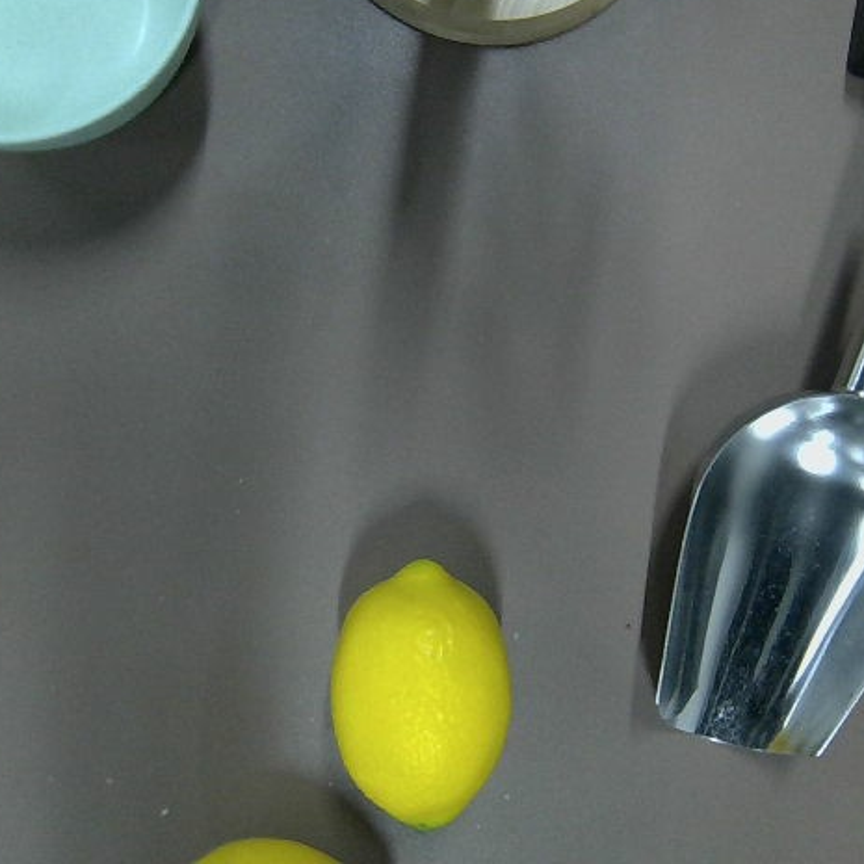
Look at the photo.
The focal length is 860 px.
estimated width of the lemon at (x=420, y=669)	6.2 centimetres
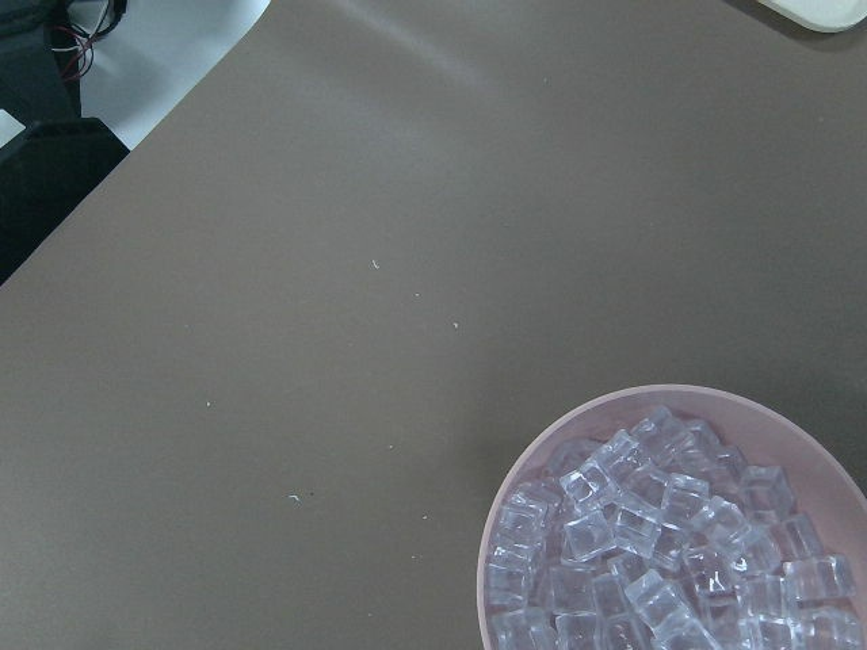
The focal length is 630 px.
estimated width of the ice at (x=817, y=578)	2.0 centimetres
